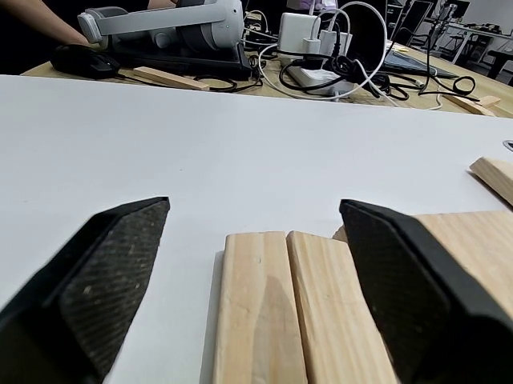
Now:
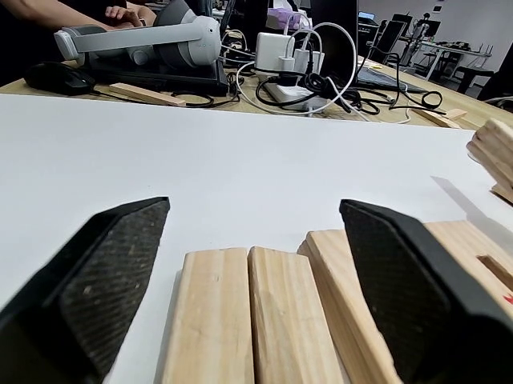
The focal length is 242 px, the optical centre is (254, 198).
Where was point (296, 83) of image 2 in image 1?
[322, 66]
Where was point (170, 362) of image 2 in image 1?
[222, 337]
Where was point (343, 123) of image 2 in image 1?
[371, 109]
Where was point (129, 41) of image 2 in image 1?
[152, 23]
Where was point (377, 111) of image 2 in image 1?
[406, 97]
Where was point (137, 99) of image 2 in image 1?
[161, 83]
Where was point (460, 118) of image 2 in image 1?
[493, 106]
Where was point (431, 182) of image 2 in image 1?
[466, 171]
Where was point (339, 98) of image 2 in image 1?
[368, 82]
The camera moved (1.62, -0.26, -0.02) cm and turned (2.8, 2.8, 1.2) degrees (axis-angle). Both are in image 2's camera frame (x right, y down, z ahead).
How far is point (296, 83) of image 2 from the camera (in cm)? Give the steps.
Same point in image 1: (322, 66)
Lens distortion: small
Corrected for the turn = (322, 66) rotated by (-2.8, -2.8, -1.2) degrees = (305, 81)
Shift in x = 305 - 296 = 9 px, too small to triangulate
Depth by eye ≈ 47.5 cm
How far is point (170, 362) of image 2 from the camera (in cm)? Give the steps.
Same point in image 1: (222, 337)
Lens distortion: small
Corrected for the turn = (222, 337) rotated by (-2.8, -2.8, -1.2) degrees = (212, 355)
Shift in x = 212 - 170 = 42 px
Pixels from centre = 212 - 254 = -42 px
Depth = (focal length × move right - pixels from centre × move ahead) / shift = (242 × 1.62 - (-42) × (-0.02)) / 42 = (392.04 - 0.84) / 42 = 391.2 / 42 = 9.3 cm
